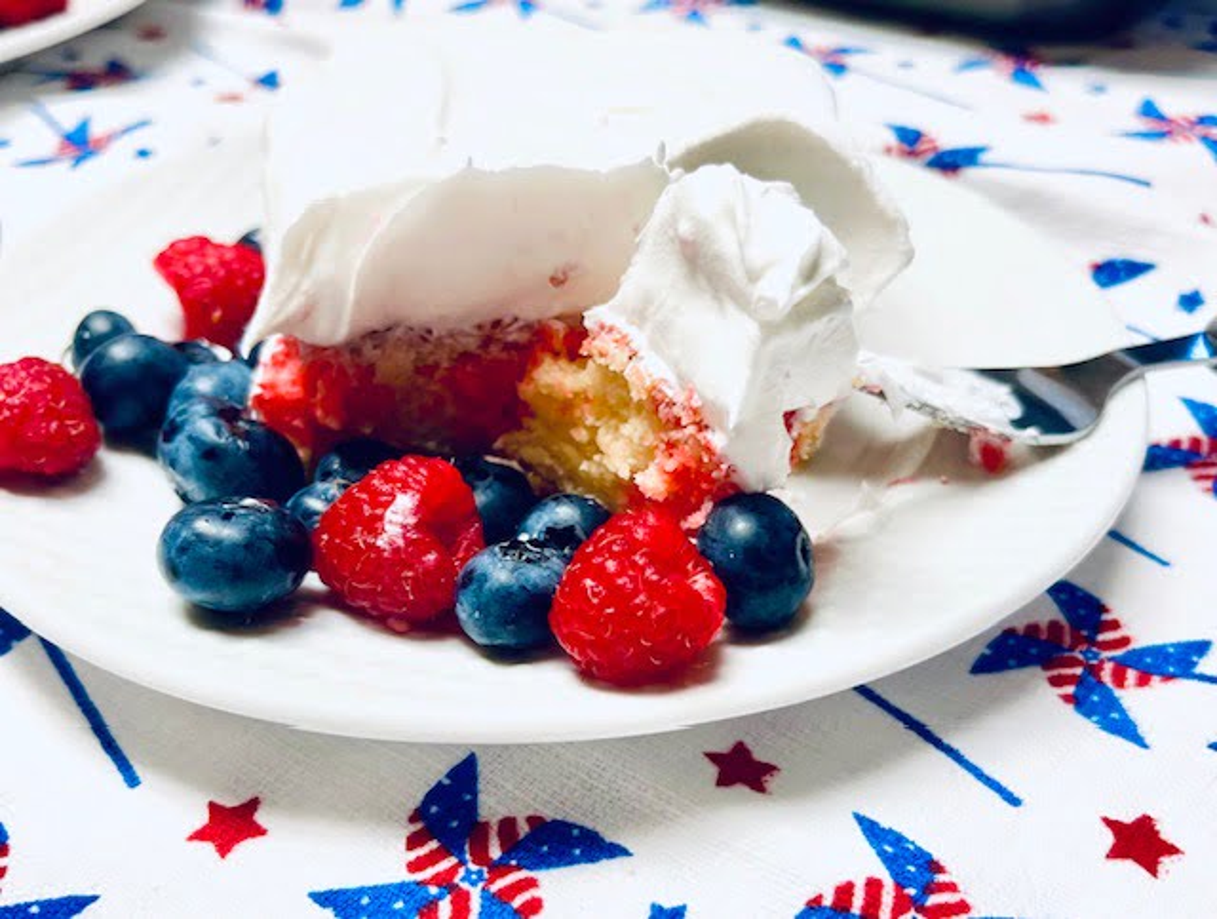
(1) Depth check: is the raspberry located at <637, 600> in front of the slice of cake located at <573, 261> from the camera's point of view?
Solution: Yes.
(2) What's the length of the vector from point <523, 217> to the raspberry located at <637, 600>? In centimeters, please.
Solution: 6.4 cm.
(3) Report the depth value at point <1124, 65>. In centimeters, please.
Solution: 39.3 cm.
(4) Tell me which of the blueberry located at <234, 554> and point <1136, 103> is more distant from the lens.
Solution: Point <1136, 103>.
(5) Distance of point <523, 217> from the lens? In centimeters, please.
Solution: 25.7 cm.
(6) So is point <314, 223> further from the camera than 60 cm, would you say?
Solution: No.
